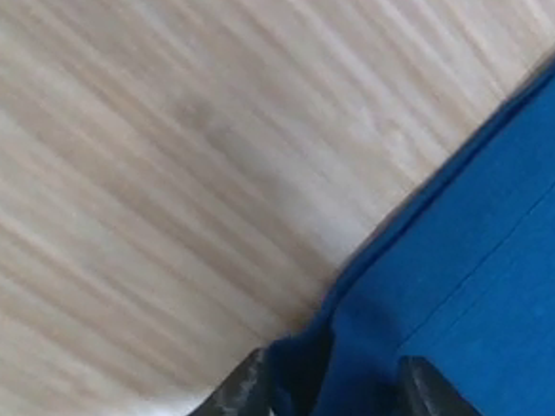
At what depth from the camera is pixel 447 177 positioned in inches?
5.94

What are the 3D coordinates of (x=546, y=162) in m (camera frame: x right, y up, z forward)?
(0.057, 0.010, 0.155)

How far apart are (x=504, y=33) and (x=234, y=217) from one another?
64 mm

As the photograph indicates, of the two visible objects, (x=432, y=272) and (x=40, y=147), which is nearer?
(x=40, y=147)

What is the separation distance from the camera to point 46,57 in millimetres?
125

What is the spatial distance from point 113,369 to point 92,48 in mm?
58

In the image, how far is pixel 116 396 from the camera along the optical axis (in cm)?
14.4

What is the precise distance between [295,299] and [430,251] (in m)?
0.03

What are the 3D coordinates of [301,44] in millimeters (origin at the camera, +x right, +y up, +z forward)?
(5, 29, 136)

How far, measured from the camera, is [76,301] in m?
0.14

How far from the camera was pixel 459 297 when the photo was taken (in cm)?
15.9

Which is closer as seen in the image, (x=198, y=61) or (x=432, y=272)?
(x=198, y=61)

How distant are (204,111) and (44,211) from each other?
1.26 inches

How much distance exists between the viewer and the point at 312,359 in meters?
0.15

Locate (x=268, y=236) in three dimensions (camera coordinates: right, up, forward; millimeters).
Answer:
(-1, -6, 144)

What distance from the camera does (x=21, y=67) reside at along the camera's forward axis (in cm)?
12.4

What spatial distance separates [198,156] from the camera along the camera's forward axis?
0.14m

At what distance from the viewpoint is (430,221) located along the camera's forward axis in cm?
15.1

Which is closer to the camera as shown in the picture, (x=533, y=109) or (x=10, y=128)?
(x=10, y=128)

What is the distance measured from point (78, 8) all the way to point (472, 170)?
0.259 ft
